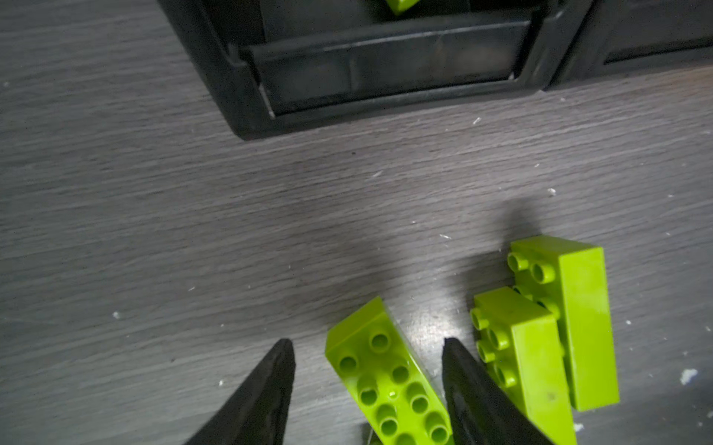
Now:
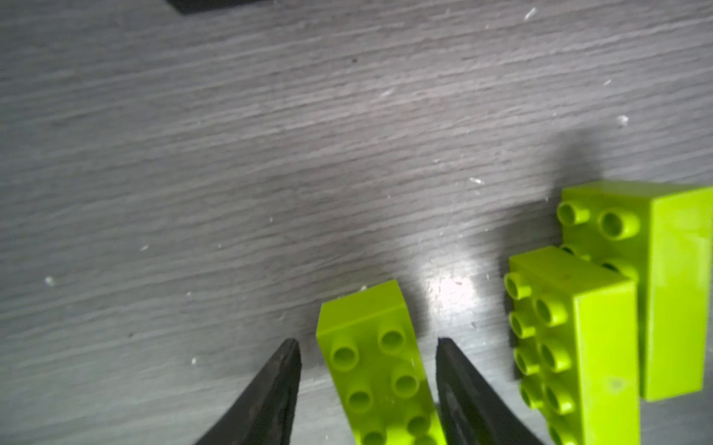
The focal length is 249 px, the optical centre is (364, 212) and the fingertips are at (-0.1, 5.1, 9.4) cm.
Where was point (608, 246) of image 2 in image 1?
[540, 287]
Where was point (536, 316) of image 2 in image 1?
[491, 343]
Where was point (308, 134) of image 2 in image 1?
[319, 203]
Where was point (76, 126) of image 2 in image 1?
[153, 199]
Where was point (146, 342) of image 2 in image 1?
[184, 365]
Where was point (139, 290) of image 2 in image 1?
[184, 322]
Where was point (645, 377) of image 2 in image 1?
[573, 391]
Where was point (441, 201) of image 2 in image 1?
[419, 251]
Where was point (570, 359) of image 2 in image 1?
[515, 376]
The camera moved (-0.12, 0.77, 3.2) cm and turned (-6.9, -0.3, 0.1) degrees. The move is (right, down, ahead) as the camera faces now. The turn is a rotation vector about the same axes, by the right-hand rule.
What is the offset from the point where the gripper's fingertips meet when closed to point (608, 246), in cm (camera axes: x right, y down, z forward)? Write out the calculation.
In image 1: (540, 287)
Lens distortion: small
Corrected for the turn = (540, 287) rotated by (6.9, 0.3, -0.1) degrees = (537, 255)
Shift in x = 537 − 608 = -71 px
Pixels from centre = 537 − 364 = 173 px
Depth = (focal length × move right − pixels from centre × move ahead) / shift = (249 × (-0.12) − 173 × 3.2) / (-71) = (-29.88 − 553.6) / (-71) = -583.48 / (-71) = 8.2 cm
Right of the camera = (x − centre x) × depth / focal length = (608 − 364) × 8.2 / 249 = 8.0 cm
Down from the camera = (y − centre y) × depth / focal length = (246 − 212) × 8.2 / 249 = 1.1 cm
Offset = (right, down, depth) − fingertips = (8.0, 1.1, 8.2) − (-0.1, 5.1, 9.4) = (8.1, -4.0, -1.2) cm
Is that point where the fingertips would close? no
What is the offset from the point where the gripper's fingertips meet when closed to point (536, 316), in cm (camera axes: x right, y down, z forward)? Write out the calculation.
In image 1: (491, 343)
Lens distortion: small
Corrected for the turn = (491, 343) rotated by (6.9, 0.3, -0.1) degrees = (486, 307)
Shift in x = 486 − 536 = -50 px
Pixels from centre = 486 − 364 = 122 px
Depth = (focal length × move right − pixels from centre × move ahead) / shift = (249 × (-0.12) − 122 × 3.2) / (-50) = (-29.88 − 390.4) / (-50) = -420.28 / (-50) = 8.4 cm
Right of the camera ≈ 5.8 cm
Down from the camera ≈ 3.3 cm
Offset = (right, down, depth) − fingertips = (5.8, 3.3, 8.4) − (-0.1, 5.1, 9.4) = (5.9, -1.8, -1.0) cm
Is that point where the fingertips would close? no
